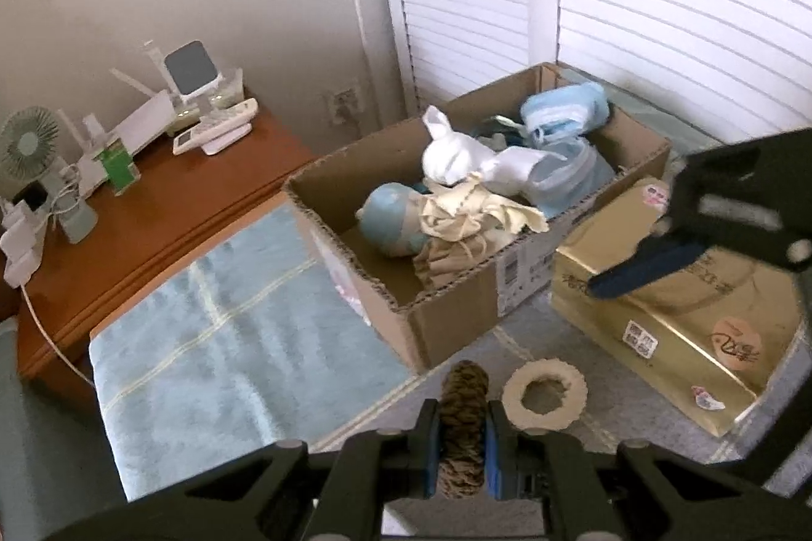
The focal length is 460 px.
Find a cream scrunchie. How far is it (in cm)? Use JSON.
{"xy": [538, 370], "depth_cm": 25.0}
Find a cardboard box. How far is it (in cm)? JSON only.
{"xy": [707, 334], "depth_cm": 19.6}
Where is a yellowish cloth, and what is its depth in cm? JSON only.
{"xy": [470, 223], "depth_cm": 26.2}
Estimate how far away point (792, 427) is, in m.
0.108
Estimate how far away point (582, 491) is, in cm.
7.7
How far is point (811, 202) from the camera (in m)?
0.120
